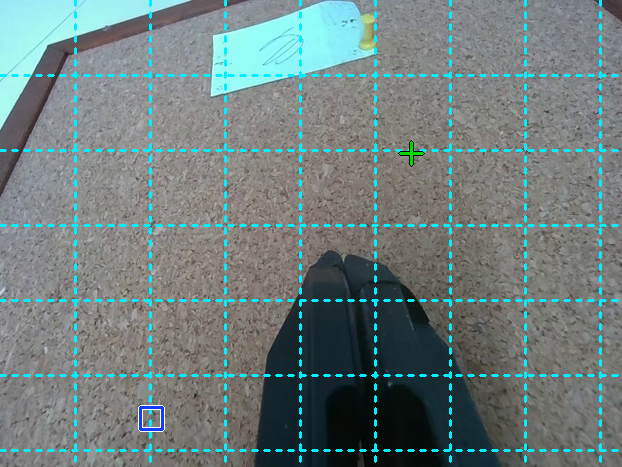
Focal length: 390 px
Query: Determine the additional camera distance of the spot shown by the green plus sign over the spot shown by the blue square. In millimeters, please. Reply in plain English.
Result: Close to 30 mm.
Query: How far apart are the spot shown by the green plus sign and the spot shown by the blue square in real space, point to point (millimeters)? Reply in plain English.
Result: Around 107 mm, point to point.
